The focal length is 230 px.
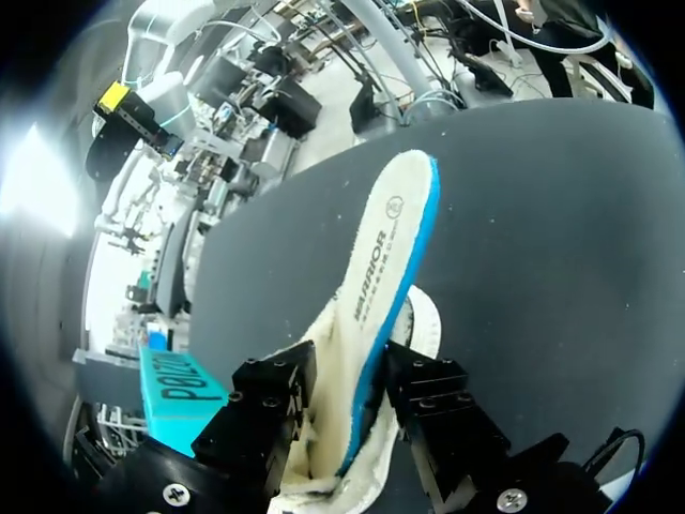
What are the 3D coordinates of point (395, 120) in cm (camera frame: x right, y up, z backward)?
(20.3, 61.9, -82.8)

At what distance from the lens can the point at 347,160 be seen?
0.888 feet

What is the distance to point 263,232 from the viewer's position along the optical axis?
0.35m

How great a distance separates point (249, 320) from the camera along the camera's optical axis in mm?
309

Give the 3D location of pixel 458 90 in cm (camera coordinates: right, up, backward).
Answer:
(48.6, 76.4, -69.4)

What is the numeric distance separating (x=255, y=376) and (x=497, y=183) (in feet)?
0.68

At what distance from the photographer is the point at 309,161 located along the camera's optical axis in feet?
5.60

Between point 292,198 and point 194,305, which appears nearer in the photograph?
point 292,198

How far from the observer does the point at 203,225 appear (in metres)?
1.12

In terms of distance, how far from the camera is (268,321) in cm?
28.0

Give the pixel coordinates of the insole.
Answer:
[382,267]

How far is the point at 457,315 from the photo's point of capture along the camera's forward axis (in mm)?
148

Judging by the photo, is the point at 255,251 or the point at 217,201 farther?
the point at 217,201

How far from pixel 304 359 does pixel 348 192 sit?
20.2 centimetres

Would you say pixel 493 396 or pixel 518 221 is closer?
pixel 493 396

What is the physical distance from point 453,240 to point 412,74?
34.32 inches

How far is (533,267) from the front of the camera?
0.12 metres

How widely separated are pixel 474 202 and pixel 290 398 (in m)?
0.18
